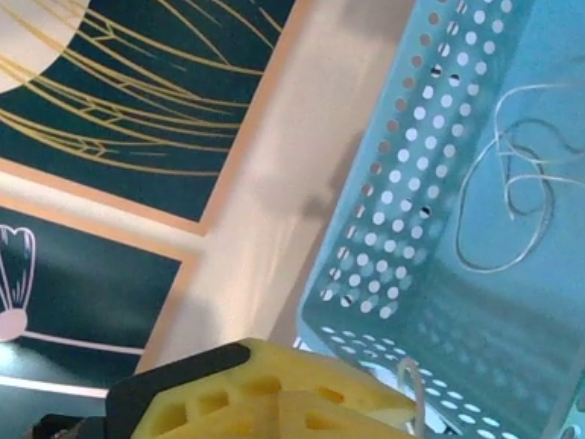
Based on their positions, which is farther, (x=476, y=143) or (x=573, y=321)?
(x=476, y=143)

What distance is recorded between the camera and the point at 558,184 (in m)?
0.34

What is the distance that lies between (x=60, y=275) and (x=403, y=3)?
0.41m

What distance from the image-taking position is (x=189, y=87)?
530mm

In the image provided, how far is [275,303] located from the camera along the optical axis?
2.092 ft

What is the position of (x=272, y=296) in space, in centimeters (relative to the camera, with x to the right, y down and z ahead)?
(-2.2, 8.1, 63.4)

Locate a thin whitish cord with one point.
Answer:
[540,167]

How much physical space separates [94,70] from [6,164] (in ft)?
0.37

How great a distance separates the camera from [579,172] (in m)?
0.33

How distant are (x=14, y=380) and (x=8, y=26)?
0.34m

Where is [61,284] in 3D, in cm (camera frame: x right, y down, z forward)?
(-22.0, 6.2, 56.2)

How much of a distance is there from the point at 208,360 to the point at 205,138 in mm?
423

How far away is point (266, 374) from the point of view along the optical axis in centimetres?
14.0

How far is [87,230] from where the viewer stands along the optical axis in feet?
1.80

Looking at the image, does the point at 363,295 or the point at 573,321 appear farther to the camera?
the point at 363,295

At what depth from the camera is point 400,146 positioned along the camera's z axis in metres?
0.40

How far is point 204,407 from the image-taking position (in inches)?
5.59
